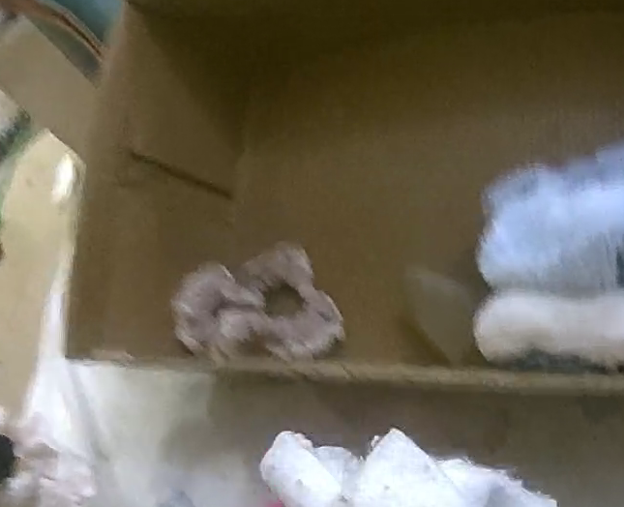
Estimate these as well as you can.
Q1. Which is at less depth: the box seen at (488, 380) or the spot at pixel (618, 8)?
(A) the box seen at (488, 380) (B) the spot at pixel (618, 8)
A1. (A)

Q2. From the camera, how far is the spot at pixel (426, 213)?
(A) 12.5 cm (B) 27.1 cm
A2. (B)

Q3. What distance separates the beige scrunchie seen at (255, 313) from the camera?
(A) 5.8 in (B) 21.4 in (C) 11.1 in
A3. (C)

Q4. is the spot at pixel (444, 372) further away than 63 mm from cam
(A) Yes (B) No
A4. (A)

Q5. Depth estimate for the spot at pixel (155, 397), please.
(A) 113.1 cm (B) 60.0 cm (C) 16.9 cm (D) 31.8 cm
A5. (D)

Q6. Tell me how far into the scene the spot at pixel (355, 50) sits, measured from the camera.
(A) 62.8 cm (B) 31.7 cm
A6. (B)

